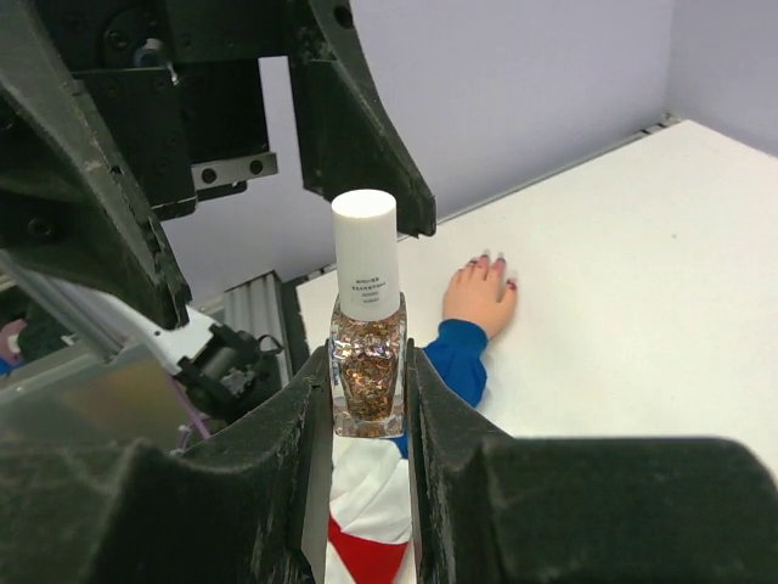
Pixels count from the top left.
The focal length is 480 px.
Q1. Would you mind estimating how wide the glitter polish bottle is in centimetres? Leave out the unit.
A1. 1.9

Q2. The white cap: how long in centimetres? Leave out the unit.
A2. 3.2

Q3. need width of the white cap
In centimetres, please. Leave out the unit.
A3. 1.4

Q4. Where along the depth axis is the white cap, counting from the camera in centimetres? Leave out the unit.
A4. 10.6

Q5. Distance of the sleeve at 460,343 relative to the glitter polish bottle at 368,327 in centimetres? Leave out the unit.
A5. 41.8

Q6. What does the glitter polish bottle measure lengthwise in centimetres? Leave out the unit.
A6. 6.6

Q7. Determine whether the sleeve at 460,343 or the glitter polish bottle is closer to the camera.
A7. glitter polish bottle

